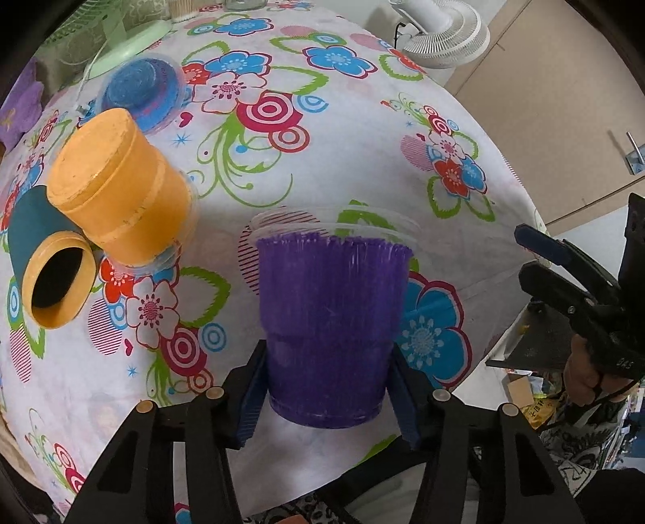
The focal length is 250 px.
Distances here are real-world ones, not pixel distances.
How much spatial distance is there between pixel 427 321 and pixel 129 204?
7.18 inches

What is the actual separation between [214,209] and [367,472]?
31.5 cm

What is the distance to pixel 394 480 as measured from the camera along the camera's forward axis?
230mm

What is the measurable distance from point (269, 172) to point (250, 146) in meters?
0.030

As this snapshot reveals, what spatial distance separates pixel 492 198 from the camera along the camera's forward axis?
19.1 centimetres

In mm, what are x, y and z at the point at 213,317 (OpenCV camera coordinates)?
(-65, 21, 132)

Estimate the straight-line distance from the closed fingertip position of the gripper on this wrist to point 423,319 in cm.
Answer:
7.0

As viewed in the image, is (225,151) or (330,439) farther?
(225,151)

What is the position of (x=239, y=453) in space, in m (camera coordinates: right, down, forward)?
(-0.053, 0.105, 0.118)

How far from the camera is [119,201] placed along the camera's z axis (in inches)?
2.95

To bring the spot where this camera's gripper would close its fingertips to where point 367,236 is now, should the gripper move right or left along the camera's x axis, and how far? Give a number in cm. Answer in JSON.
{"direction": "right", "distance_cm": 2.7}

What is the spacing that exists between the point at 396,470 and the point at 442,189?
31.6 cm

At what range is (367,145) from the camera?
17.2cm

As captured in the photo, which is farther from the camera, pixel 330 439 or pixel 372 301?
pixel 330 439

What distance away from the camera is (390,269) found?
8.7 centimetres

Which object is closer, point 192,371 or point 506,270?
point 192,371

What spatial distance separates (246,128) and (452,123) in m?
0.211

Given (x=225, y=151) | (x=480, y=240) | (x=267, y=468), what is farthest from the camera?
(x=480, y=240)

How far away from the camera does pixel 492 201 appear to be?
190mm

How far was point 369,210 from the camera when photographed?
161mm

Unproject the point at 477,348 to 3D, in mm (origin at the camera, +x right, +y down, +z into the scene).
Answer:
(115, 51, 158)

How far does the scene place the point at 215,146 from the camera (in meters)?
0.150

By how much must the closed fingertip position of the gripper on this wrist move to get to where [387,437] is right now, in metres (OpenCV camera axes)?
(0.041, 0.067, 0.005)

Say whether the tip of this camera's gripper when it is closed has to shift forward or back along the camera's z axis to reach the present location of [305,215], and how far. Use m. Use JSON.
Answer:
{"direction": "forward", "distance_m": 0.022}

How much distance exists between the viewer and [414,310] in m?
0.154

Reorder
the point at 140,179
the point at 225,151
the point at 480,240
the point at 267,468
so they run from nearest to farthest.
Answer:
the point at 140,179 < the point at 267,468 < the point at 225,151 < the point at 480,240

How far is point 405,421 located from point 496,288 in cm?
15.4
